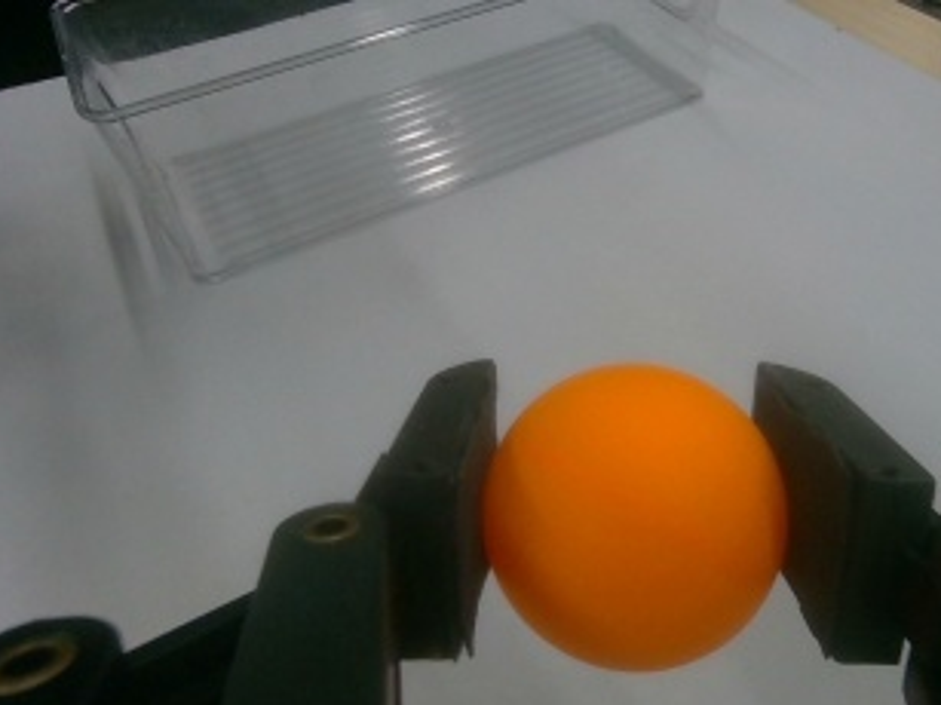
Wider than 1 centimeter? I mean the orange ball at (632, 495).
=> Yes
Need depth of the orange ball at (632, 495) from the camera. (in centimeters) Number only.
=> 6.8
